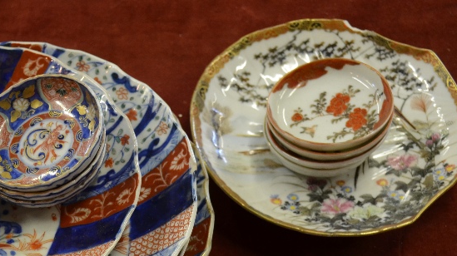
the small bowl with orange flower near (329, 115) grasp width:
94 mm
camera-to-small bowl with orange flower near (329, 115) distance:
912 mm
